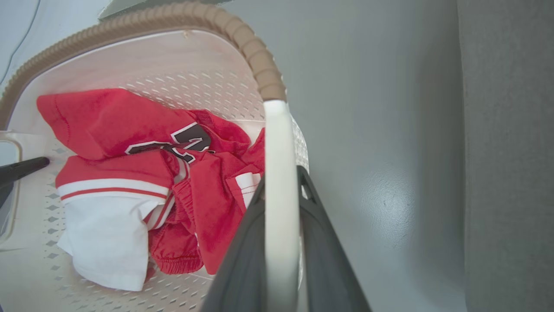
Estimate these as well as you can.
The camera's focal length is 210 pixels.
Query: Where along the depth axis is point 98,183, counting from the camera?
Result: In camera coordinates, point 98,183 has a depth of 18.5 cm.
